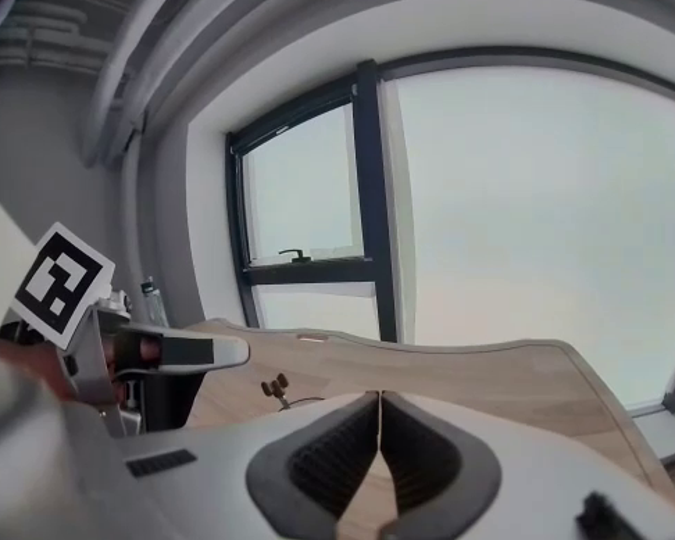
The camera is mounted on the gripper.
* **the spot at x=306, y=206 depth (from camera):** 42 inches
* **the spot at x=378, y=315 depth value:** 33 inches
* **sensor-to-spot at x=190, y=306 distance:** 46 inches
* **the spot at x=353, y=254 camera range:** 38 inches
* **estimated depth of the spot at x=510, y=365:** 12 inches
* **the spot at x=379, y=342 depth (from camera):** 20 inches
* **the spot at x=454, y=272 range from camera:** 30 inches
